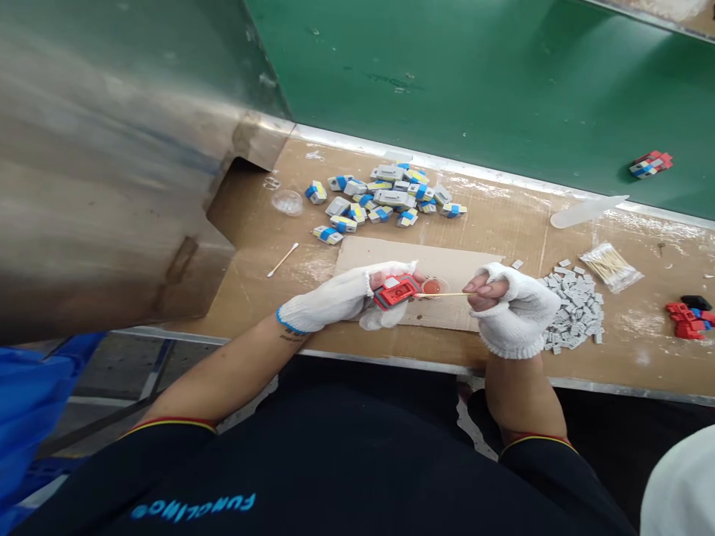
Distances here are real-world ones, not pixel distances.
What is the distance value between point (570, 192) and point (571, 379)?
407 mm

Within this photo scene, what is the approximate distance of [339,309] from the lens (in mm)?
233

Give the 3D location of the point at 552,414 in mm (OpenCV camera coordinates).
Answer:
(230, 232, 237)

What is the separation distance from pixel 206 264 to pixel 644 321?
0.660 m

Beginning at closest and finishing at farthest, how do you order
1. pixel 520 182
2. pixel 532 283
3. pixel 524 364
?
pixel 532 283
pixel 524 364
pixel 520 182

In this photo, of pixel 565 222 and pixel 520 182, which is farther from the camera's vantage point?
pixel 520 182

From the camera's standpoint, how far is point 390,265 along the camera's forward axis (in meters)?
0.242

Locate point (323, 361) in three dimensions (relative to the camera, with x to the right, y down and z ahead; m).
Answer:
(-0.044, 0.167, 0.326)

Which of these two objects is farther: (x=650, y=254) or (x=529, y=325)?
(x=650, y=254)

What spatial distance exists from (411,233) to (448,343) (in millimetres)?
219

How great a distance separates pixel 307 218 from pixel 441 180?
22.2cm

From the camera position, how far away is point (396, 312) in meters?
0.237

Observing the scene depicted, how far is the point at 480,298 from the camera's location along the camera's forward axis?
0.179m

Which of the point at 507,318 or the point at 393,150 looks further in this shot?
the point at 393,150

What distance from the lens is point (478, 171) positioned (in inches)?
14.11

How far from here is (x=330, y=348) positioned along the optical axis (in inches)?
12.78

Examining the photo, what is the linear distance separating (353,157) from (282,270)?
0.251m

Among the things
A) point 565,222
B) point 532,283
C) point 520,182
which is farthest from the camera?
point 520,182

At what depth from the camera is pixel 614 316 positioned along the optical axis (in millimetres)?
307

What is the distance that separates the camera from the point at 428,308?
31.8 centimetres

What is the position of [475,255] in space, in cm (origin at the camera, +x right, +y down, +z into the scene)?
(17.9, -2.5, 32.9)

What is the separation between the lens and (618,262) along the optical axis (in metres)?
0.302

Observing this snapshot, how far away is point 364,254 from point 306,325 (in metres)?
0.143
